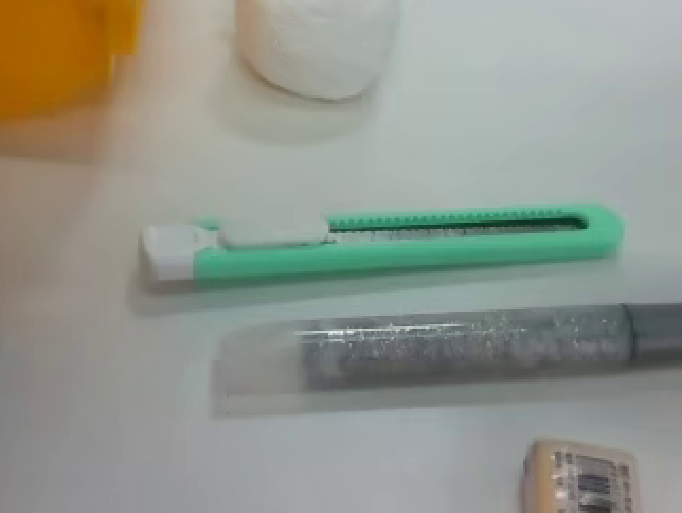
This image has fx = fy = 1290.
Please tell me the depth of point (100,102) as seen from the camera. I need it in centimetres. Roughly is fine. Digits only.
37

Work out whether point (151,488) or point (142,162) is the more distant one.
point (142,162)

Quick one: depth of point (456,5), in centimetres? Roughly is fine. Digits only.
43

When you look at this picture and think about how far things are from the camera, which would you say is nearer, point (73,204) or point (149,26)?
point (73,204)

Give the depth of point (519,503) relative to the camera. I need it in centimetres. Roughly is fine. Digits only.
30

